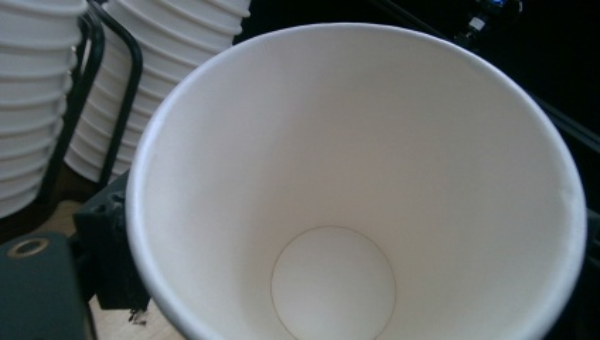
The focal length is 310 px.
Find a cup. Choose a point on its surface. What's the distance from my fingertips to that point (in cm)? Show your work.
Where the fingertips would meet: at (327, 187), depth ~ 11.2 cm
Cup: at (354, 197), depth ~ 12.1 cm
Forward = object depth - fingertip depth = 12.1 - 11.2 = 0.9 cm
Right of the fingertips ~ 1.1 cm
Down from the fingertips ~ 0.5 cm
Total distance = sqrt(forward**2 + right**2 + down**2) = sqrt(0.9**2 + 1.1**2 + 0.5**2) = 1.5 cm
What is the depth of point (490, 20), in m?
1.03
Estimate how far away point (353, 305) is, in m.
0.12
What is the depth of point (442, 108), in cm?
9.1
